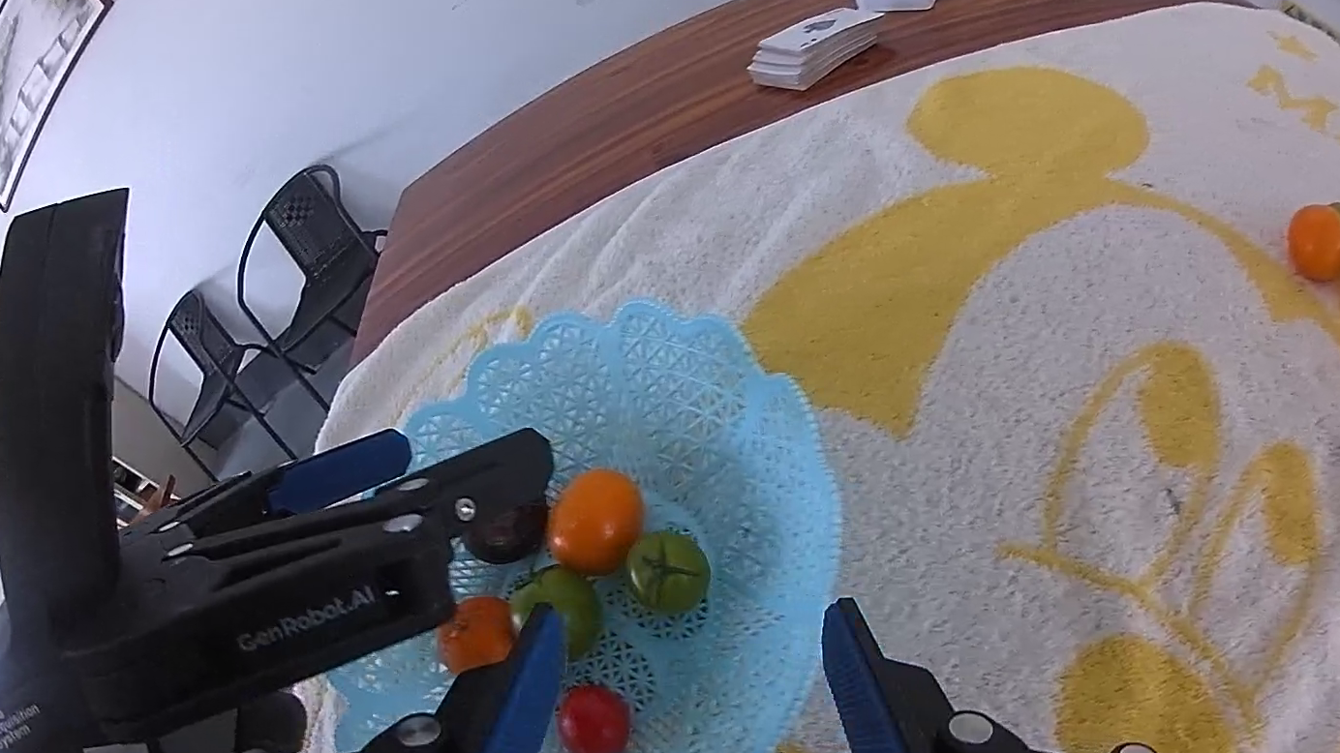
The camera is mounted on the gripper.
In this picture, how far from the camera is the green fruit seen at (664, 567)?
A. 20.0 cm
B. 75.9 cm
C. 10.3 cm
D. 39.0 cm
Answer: A. 20.0 cm
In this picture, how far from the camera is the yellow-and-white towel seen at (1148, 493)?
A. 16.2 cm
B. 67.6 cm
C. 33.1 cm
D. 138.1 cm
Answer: A. 16.2 cm
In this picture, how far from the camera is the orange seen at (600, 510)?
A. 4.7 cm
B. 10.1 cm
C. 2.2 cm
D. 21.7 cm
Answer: D. 21.7 cm
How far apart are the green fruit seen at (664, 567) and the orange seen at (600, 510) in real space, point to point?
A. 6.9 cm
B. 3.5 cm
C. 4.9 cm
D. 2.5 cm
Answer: B. 3.5 cm
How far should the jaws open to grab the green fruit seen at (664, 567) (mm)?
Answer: 29 mm.
